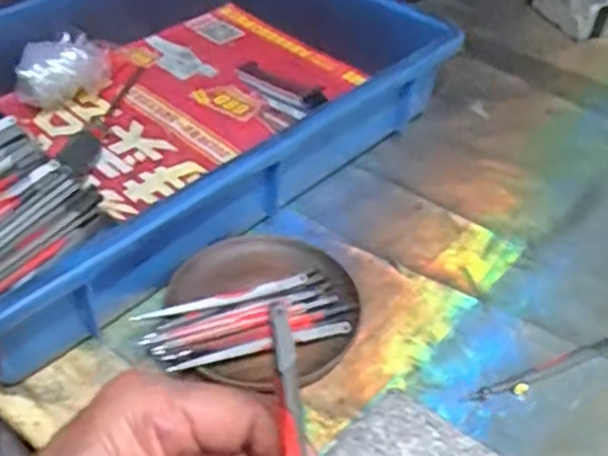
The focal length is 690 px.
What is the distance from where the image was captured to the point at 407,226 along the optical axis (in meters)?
0.493

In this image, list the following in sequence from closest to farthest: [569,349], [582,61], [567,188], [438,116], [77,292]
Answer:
1. [77,292]
2. [569,349]
3. [567,188]
4. [438,116]
5. [582,61]

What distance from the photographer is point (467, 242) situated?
19.06 inches

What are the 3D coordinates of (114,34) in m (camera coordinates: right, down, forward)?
(-0.172, -0.175, 0.621)

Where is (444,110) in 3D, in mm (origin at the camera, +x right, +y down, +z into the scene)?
(123, -103, 601)

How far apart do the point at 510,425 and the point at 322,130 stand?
0.711 ft

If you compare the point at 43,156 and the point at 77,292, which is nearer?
the point at 77,292

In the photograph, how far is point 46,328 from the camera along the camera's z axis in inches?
14.26

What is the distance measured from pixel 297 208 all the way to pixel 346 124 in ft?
0.234

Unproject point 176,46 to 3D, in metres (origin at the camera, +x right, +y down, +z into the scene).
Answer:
(-0.118, -0.167, 0.632)

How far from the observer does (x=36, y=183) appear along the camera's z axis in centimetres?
42.1

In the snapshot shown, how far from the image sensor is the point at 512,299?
44.9 centimetres

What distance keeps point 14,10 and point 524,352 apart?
0.439 m

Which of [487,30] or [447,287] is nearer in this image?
[447,287]

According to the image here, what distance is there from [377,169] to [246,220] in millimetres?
128

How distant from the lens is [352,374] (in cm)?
39.9

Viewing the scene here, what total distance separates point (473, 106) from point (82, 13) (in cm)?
34.4

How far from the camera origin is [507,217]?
503 mm

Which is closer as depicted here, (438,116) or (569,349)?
(569,349)

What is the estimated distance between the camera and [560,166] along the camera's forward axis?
1.789ft

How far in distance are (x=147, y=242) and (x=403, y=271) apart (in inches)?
6.76

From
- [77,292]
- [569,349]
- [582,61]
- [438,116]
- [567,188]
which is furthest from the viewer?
[582,61]

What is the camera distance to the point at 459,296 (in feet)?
1.452
